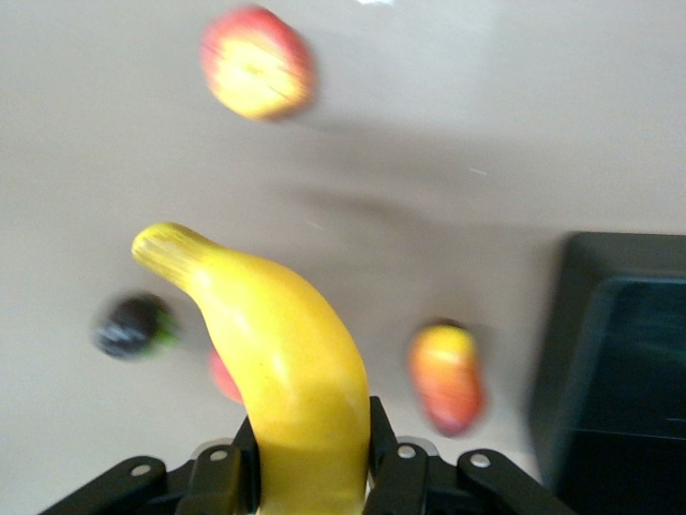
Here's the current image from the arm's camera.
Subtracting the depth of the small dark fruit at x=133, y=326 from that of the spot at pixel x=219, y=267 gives -26.6 centimeters.
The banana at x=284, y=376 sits 11.5 centimeters from the camera.
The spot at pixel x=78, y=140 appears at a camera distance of 35.9 centimeters.
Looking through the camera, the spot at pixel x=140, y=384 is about 48.0 centimeters away.
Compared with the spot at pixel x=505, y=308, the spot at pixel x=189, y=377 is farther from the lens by 8.4 centimeters.
